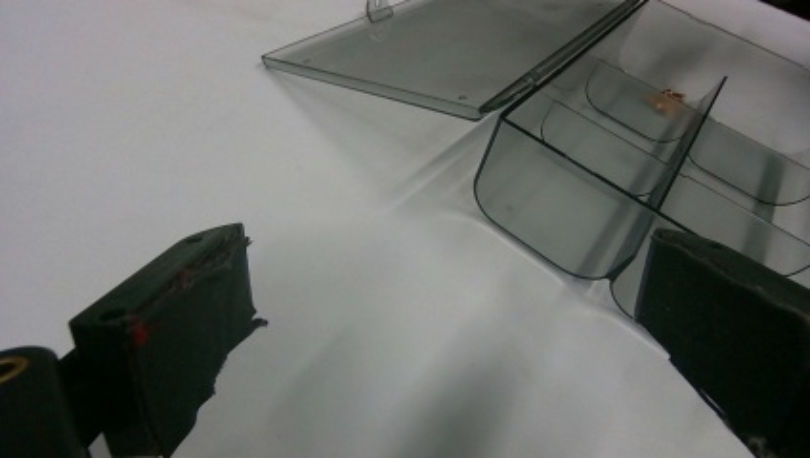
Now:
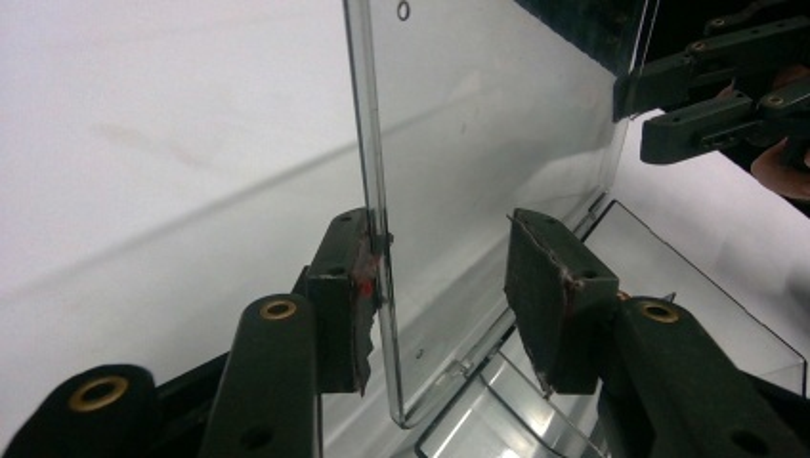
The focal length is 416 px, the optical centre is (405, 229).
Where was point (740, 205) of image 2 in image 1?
[791, 40]
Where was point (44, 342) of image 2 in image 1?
[170, 127]
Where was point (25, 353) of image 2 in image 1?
[158, 133]
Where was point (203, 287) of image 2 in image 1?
[287, 95]
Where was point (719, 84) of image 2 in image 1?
out of view
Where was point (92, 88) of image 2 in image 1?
out of view
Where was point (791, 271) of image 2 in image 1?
out of view
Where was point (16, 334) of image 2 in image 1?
[148, 122]
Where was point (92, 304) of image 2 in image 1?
[200, 105]
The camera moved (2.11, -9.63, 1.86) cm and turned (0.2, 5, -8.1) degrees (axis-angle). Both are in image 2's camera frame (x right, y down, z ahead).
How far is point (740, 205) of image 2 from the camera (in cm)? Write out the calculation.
Match in image 1: (791, 40)
Lens distortion: small
With the camera's turn undone = (791, 40) rotated by (-0.2, -5, 8.1) degrees = (748, 105)
Shift in y = 105 - 205 = -100 px
Pixels from centre = 105 - 229 = -124 px
Depth = (focal length * move down - pixels from centre * move ahead) / shift = (416 * (-9.63) - (-124) * 1.86) / (-100) = (-4006.08 - (-230.64)) / (-100) = -3775.44 / (-100) = 37.8 cm
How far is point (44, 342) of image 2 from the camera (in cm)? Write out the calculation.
Match in image 1: (170, 127)
Lens distortion: small
With the camera's turn undone = (170, 127) rotated by (-0.2, -5, 8.1) degrees = (138, 87)
Shift in y = 87 - 342 = -255 px
Pixels from centre = 87 - 229 = -142 px
Depth = (focal length * move down - pixels from centre * move ahead) / shift = (416 * (-9.63) - (-142) * 1.86) / (-255) = (-4006.08 - (-264.12)) / (-255) = -3741.96 / (-255) = 14.7 cm
